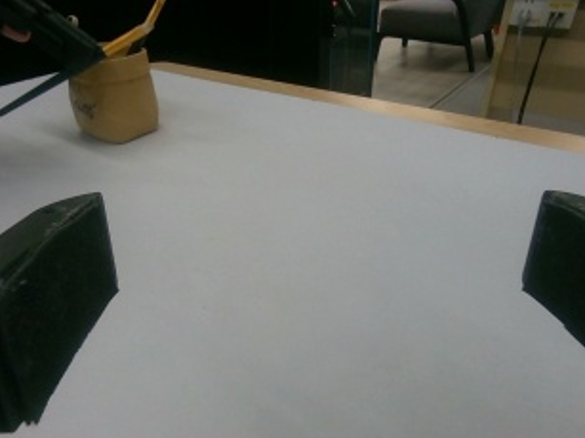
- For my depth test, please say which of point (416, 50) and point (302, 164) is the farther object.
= point (416, 50)
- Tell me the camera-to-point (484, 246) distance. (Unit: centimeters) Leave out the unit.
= 25.0
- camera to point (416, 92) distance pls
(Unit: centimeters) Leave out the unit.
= 275.0
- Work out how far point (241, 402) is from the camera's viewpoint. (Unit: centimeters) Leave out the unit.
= 16.9
